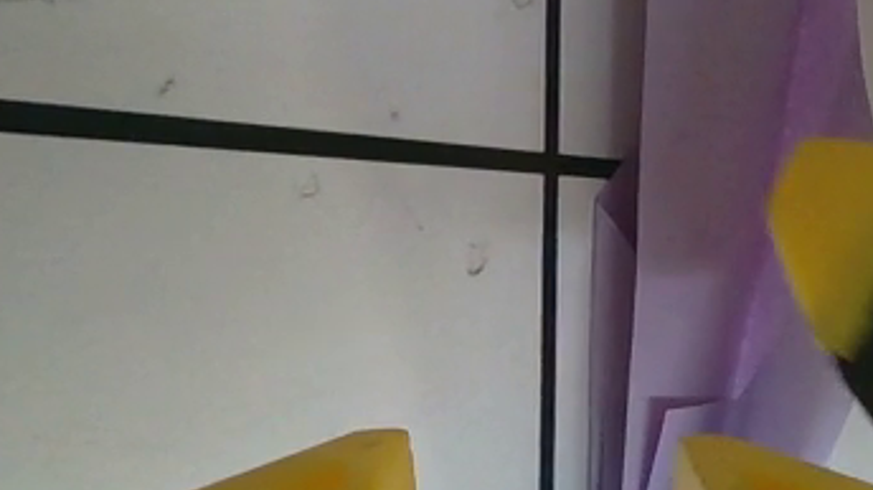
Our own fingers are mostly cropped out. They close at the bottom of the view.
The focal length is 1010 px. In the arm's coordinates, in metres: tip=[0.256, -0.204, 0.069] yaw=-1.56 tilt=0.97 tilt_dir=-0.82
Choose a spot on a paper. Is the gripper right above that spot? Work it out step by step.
Paper: pixel (752, 62)
Spot straight below the gripper: (209, 410)
Error right in the image ~ 0.135 m
Error up in the image ~ 0.065 m
Image right, in the arm's axes = (cos(yaw), sin(yaw)) = (cos(-1.56), sin(-1.56)) = (0.011, -1.000)
Image up, in the arm's axes = (-sin(yaw), cos(yaw)) = (1.000, 0.011)
Move = error right * image right + error up * image up = 0.135 * (0.011, -1.000) + 0.065 * (1.000, 0.011) = (0.066, -0.134) m
New position = tip + move = (0.256, -0.204) + (0.066, -0.134) = (0.322, -0.338) m
Distance to move = sqrt(0.066**2 + (-0.134)**2) = 0.149 m
Lined up (within 0.02 m)? 0.149 >= 0.02, so no
